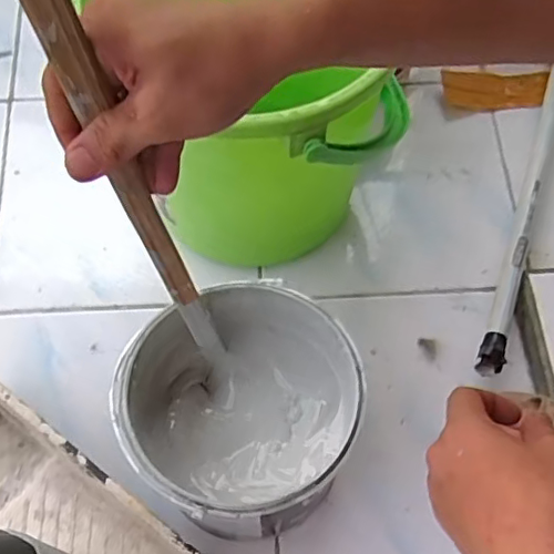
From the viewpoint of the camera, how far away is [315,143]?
504 millimetres

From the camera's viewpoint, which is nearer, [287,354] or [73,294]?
[287,354]

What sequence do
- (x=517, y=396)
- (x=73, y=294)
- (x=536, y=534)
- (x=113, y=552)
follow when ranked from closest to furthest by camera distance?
(x=536, y=534) < (x=113, y=552) < (x=517, y=396) < (x=73, y=294)

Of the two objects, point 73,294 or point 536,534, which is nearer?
point 536,534

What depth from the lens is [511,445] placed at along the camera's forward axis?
312mm

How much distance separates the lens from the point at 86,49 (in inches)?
11.43

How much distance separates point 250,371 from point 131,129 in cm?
27.8

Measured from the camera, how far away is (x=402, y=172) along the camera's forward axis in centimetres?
77.2

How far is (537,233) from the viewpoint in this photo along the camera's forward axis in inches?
28.85

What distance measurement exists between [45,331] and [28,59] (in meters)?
0.439

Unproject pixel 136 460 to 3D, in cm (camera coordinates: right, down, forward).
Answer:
(-10.0, 13.2, 43.2)

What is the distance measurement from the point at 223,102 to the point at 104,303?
1.462 feet

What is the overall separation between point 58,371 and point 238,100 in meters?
0.450

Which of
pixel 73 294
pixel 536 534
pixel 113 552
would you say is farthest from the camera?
pixel 73 294

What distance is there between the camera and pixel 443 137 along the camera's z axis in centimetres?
77.3

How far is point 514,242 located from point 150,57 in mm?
519

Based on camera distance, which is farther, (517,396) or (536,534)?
(517,396)

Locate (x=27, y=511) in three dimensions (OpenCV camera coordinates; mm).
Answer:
(-234, 220, 559)

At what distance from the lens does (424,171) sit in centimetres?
77.4

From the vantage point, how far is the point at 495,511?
11.37 inches

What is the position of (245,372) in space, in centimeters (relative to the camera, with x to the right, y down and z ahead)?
(-2.7, 8.3, 52.6)

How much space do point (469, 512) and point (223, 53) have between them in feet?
0.790

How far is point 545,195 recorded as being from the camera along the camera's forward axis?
764 mm
